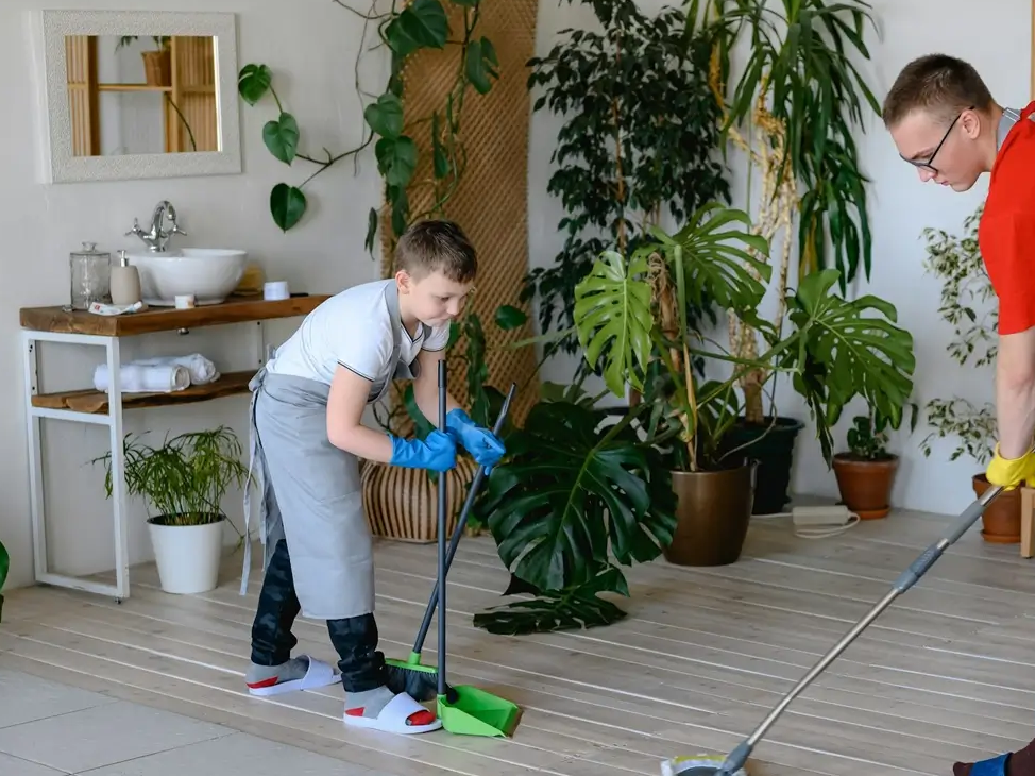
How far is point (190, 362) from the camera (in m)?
5.30
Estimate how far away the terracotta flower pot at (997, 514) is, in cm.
585.5
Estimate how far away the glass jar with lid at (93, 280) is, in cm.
522.3
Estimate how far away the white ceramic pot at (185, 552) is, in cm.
520.7
